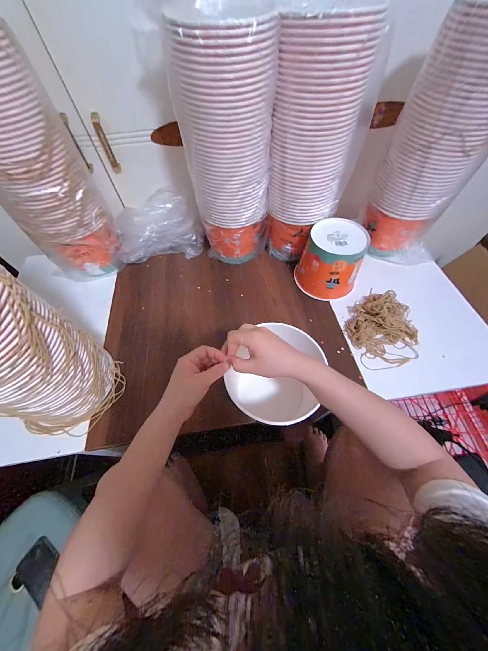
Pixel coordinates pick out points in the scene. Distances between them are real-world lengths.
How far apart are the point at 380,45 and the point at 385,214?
30.2 centimetres

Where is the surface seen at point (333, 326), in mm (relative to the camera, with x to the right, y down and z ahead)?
(218, 3, 562)

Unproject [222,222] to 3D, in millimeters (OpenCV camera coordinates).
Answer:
(-51, -241, 542)

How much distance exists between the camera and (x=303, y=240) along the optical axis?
0.59 metres

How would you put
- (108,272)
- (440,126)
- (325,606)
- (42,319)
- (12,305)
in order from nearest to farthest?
(12,305) < (42,319) < (325,606) < (440,126) < (108,272)

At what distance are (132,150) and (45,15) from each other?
0.678 ft

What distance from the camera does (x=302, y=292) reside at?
61.6 cm

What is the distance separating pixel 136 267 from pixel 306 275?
0.48 metres

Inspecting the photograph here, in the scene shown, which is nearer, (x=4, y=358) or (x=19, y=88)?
(x=4, y=358)

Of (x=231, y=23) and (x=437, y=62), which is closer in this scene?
(x=231, y=23)

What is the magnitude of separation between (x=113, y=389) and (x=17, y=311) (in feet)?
0.80

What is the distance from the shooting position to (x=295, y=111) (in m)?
0.39

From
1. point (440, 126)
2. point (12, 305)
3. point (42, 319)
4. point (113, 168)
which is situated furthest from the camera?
point (113, 168)

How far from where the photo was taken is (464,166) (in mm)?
458

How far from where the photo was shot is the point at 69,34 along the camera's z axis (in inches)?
16.10

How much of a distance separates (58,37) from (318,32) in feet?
1.48

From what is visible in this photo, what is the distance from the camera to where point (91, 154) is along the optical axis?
562mm

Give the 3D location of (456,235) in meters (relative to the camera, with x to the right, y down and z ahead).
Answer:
(0.919, -0.388, 0.996)

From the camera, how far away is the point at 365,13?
1.005ft

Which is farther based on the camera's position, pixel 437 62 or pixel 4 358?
pixel 437 62

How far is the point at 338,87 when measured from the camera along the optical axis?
1.187ft

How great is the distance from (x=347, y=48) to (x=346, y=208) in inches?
18.93

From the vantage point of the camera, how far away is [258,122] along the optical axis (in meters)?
0.40
